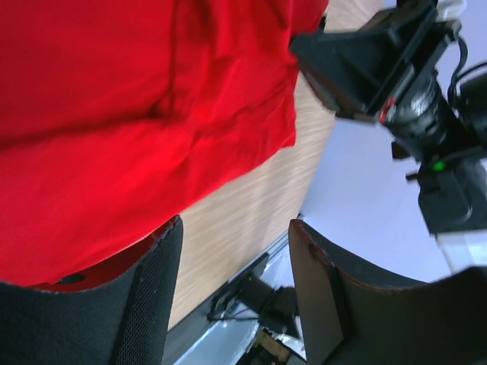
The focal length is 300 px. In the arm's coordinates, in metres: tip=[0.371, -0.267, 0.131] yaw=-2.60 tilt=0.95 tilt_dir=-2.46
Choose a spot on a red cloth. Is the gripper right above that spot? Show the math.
Red cloth: pixel (139, 104)
Going straight down, the gripper lands at: (110, 149)
Gap right in the picture ≈ 0.032 m
Gap up in the picture ≈ 0.017 m
Picture right, in the arm's axes = (cos(yaw), sin(yaw)) = (cos(-2.60), sin(-2.60)) = (-0.857, -0.516)
Picture up, in the arm's axes = (-sin(yaw), cos(yaw)) = (0.516, -0.857)
Move = gap right * picture right + gap up * picture up = 0.032 * (-0.857, -0.516) + 0.017 * (0.516, -0.857) = (-0.019, -0.031) m
Goal = tip + move = (0.371, -0.267) + (-0.019, -0.031) = (0.352, -0.298) m
Length of the move = sqrt((-0.019)^2 + (-0.031)^2) = 0.036 m
Lined up (within 0.02 m)? 0.036 >= 0.02, so no
